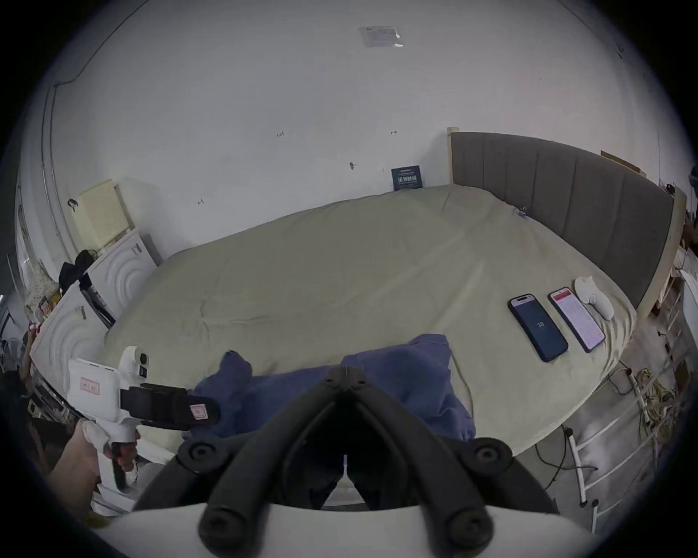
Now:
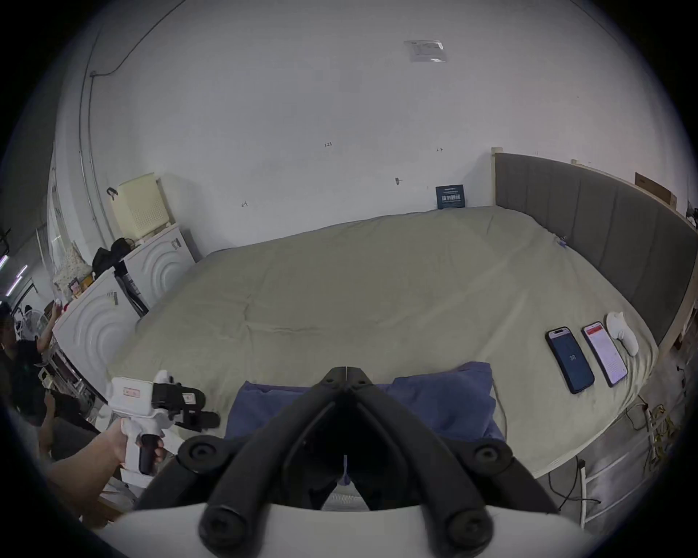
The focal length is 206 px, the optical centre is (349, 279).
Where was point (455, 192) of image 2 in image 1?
[411, 173]
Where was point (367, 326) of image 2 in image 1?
[318, 308]
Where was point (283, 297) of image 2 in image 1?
[238, 289]
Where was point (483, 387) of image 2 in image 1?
[440, 360]
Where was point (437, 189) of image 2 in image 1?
[393, 171]
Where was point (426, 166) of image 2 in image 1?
[380, 149]
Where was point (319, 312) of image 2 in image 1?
[272, 300]
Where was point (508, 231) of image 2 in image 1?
[464, 206]
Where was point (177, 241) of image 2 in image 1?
[137, 246]
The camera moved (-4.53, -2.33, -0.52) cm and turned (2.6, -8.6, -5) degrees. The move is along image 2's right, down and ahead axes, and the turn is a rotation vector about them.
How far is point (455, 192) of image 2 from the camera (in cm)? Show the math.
In image 1: (411, 173)
Lens distortion: too large to triangulate
Depth by eye ≈ 104.7 cm
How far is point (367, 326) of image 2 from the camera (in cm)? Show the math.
In image 1: (318, 308)
Lens distortion: small
With the camera's turn undone = (318, 308) rotated by (-2.6, 8.6, 5) degrees = (346, 316)
Disparity in x = 346 - 367 = -21 px
Pixels from centre = 346 - 349 = -3 px
Depth = (focal length · move right - pixels from centre · move ahead) / disparity = (206 · (-4.53) - (-3) · (-0.52)) / (-21) = (-933.18 - 1.56) / (-21) = -934.74 / (-21) = 44.5 cm
